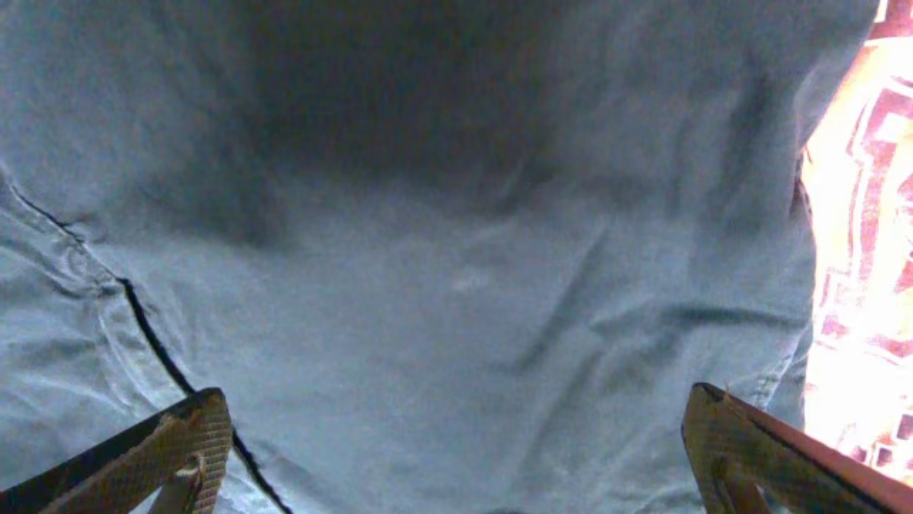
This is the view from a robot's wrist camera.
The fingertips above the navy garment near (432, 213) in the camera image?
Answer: No.
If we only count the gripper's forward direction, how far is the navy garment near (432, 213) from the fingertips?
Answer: 4.2 in.
